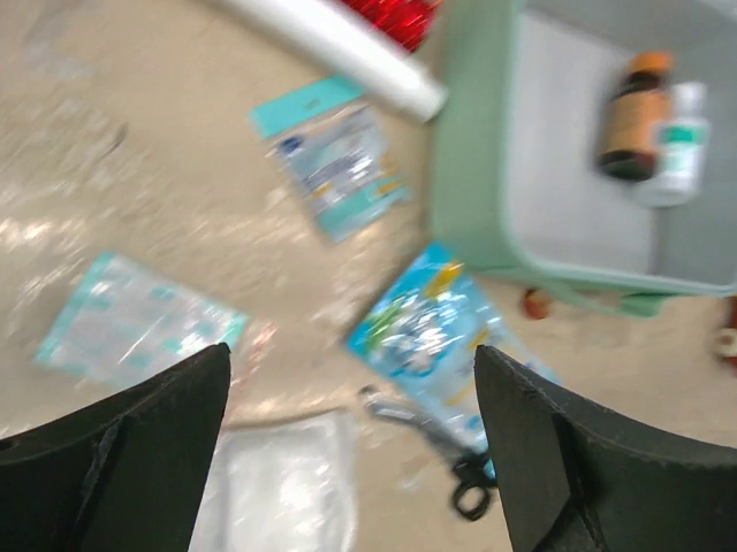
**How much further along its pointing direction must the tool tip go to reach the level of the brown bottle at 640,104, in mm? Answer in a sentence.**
The forward distance from the fingertips along the tool axis to the brown bottle at 640,104 is 254 mm.

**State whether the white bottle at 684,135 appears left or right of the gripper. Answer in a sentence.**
Horizontally, the white bottle at 684,135 is offset from the gripper to the right.

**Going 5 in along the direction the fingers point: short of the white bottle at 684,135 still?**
Yes.

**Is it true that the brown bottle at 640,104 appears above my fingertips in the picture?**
Yes.

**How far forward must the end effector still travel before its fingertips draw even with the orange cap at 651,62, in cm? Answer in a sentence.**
The along-axis distance from the fingertips to the orange cap at 651,62 works out to 29.0 cm.

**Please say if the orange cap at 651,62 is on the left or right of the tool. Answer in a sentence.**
The orange cap at 651,62 is positioned to the gripper's right.

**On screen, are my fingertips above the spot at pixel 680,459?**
Yes.

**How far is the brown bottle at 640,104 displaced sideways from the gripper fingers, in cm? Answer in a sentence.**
Measured sideways from the fingers, the position of the brown bottle at 640,104 is 21.9 cm right.

